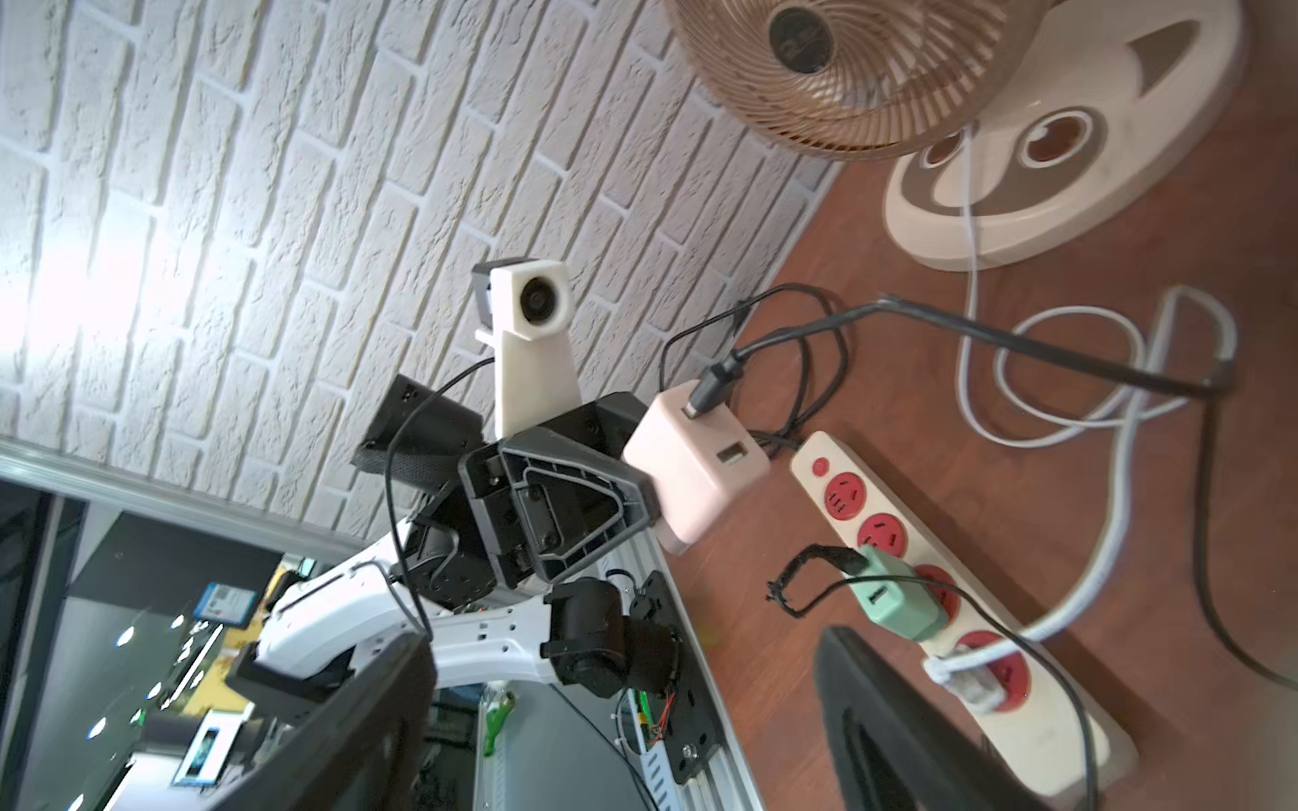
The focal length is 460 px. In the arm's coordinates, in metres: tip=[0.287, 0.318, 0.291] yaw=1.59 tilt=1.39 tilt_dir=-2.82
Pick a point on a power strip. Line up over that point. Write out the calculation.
Power strip: pixel (1034, 733)
Where the gripper would land: (1166, 776)
Offset right in the image ≈ -0.032 m
Offset up in the image ≈ 0.016 m
Image right, in the arm's axes = (cos(yaw), sin(yaw)) = (cos(1.59), sin(1.59)) = (-0.019, 1.000)
Image up, in the arm's axes = (-sin(yaw), cos(yaw)) = (-1.000, -0.019)
Move = offset right * image right + offset up * image up = -0.032 * (-0.019, 1.000) + 0.016 * (-1.000, -0.019) = (-0.015, -0.032) m
Goal = tip + move = (0.287, 0.318) + (-0.015, -0.032) = (0.272, 0.286) m
Distance to move = sqrt((-0.015)^2 + (-0.032)^2) = 0.035 m
Already lined up (within 0.02 m)? 0.035 >= 0.02, so no
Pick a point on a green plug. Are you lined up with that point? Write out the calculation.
Green plug: pixel (899, 606)
Where the gripper would land: (1166, 776)
Offset right in the image ≈ -0.050 m
Offset up in the image ≈ 0.069 m
Image right, in the arm's axes = (cos(yaw), sin(yaw)) = (cos(1.59), sin(1.59)) = (-0.019, 1.000)
Image up, in the arm's axes = (-sin(yaw), cos(yaw)) = (-1.000, -0.019)
Move = offset right * image right + offset up * image up = -0.050 * (-0.019, 1.000) + 0.069 * (-1.000, -0.019) = (-0.068, -0.051) m
Goal = tip + move = (0.287, 0.318) + (-0.068, -0.051) = (0.219, 0.267) m
Distance to move = sqrt((-0.068)^2 + (-0.051)^2) = 0.085 m
Lined up (within 0.02 m)? 0.085 >= 0.02, so no
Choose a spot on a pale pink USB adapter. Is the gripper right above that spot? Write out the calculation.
Pale pink USB adapter: pixel (700, 457)
Where the gripper would land: (1166, 776)
Offset right in the image ≈ -0.010 m
Offset up in the image ≈ 0.069 m
Image right, in the arm's axes = (cos(yaw), sin(yaw)) = (cos(1.59), sin(1.59)) = (-0.019, 1.000)
Image up, in the arm's axes = (-sin(yaw), cos(yaw)) = (-1.000, -0.019)
Move = offset right * image right + offset up * image up = -0.010 * (-0.019, 1.000) + 0.069 * (-1.000, -0.019) = (-0.069, -0.011) m
Goal = tip + move = (0.287, 0.318) + (-0.069, -0.011) = (0.218, 0.307) m
Distance to move = sqrt((-0.069)^2 + (-0.011)^2) = 0.070 m
Lined up (within 0.02 m)? 0.070 >= 0.02, so no
